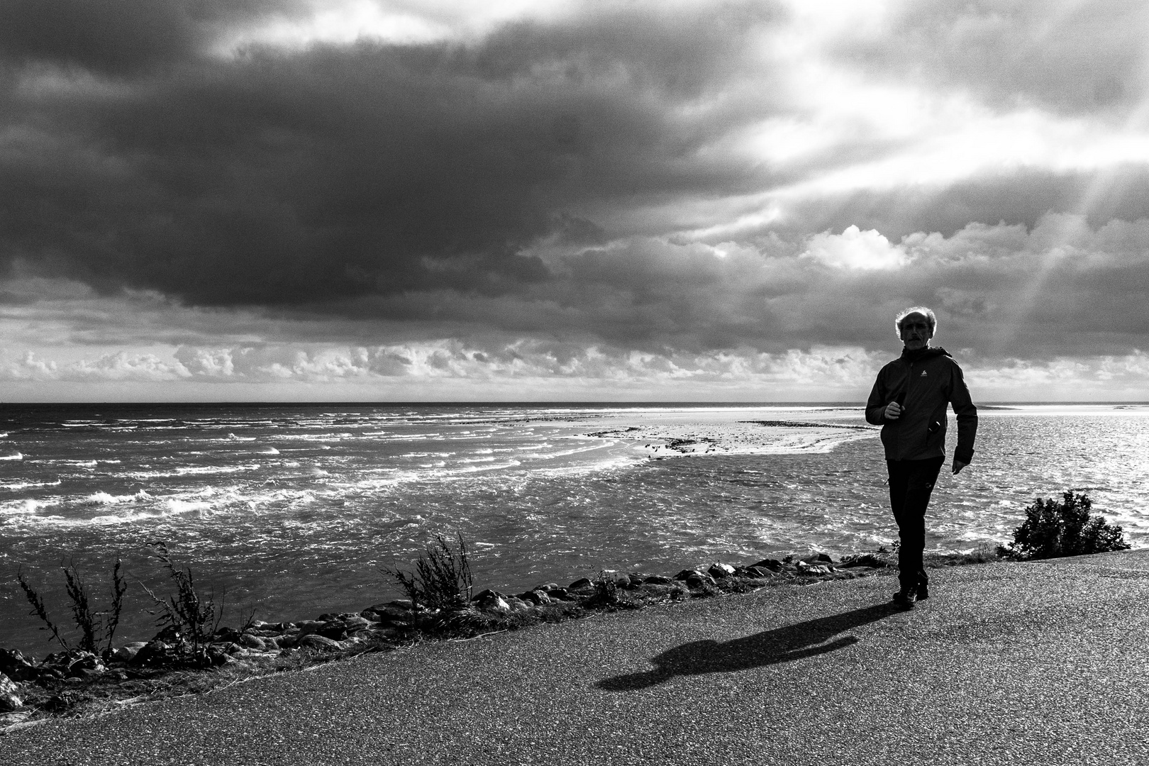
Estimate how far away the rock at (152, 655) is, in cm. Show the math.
Edge pixels: (131, 659), (173, 662)
True span: about 30.1 cm
Span in the image = sqrt((173 - 131)^2 + (662 - 659)^2) = 42 px
Focal length: about 780 px
Distance = focal length * true span / span in the image = 780 * 30.1 / 42 = 559.0 cm
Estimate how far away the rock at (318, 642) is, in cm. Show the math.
Edge pixels: (297, 642), (341, 648)
True span: about 35.5 cm
Span in the image = sqrt((341 - 297)^2 + (648 - 642)^2) = 44 px
Distance = focal length * true span / span in the image = 780 * 35.5 / 44 = 629.3 cm
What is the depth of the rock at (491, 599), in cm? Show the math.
Edge pixels: (473, 599), (510, 608)
True span: about 35.9 cm
Span in the image = sqrt((510 - 473)^2 + (608 - 599)^2) = 38 px
Distance = focal length * true span / span in the image = 780 * 35.9 / 38 = 736.9 cm
